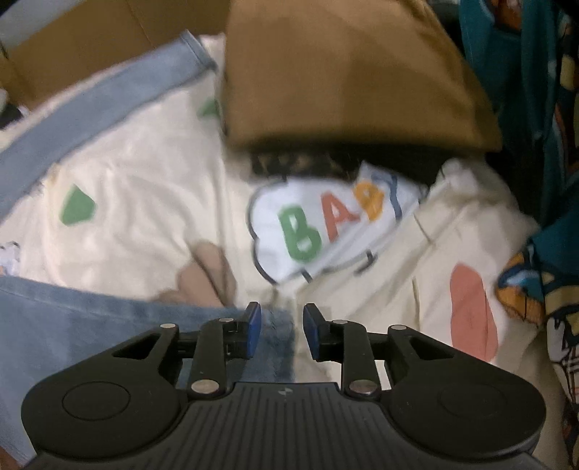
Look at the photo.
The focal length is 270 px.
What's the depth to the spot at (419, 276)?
19.5 cm.
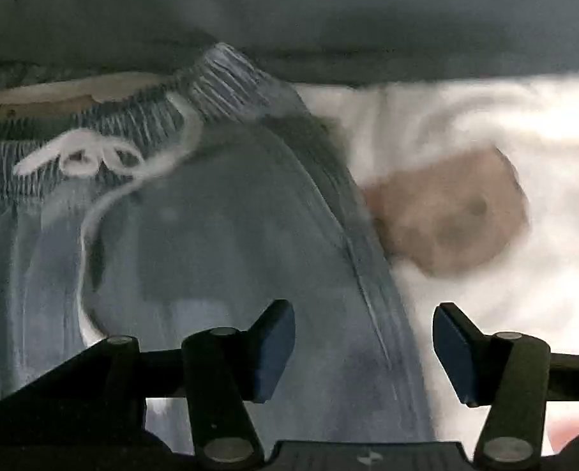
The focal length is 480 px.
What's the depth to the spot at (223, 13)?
28.2 cm.
